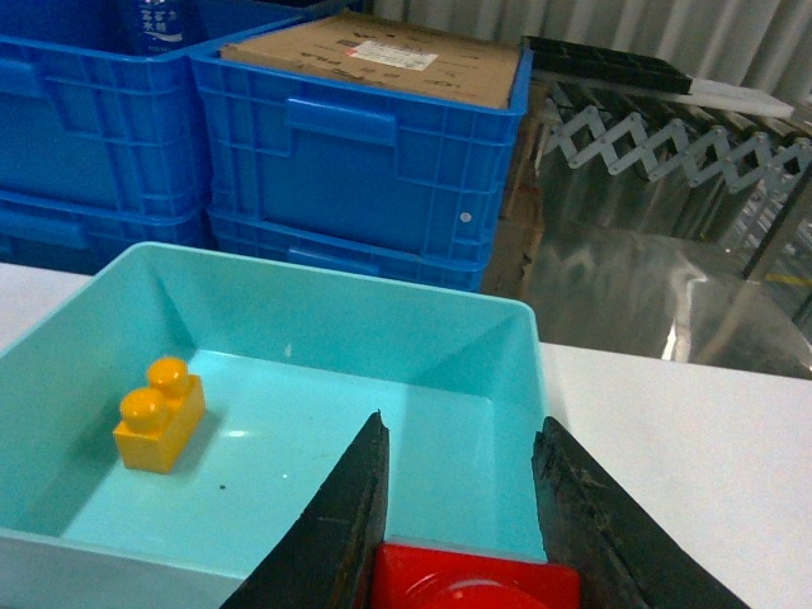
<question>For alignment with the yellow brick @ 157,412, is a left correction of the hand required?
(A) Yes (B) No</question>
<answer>(A) Yes</answer>
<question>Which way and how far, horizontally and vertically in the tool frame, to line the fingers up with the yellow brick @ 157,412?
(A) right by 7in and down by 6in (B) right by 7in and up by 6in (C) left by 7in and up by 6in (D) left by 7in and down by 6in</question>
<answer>(D) left by 7in and down by 6in</answer>
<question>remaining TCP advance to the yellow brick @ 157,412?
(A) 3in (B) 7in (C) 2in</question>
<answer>(B) 7in</answer>
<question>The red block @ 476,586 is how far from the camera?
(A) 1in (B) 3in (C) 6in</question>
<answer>(B) 3in</answer>
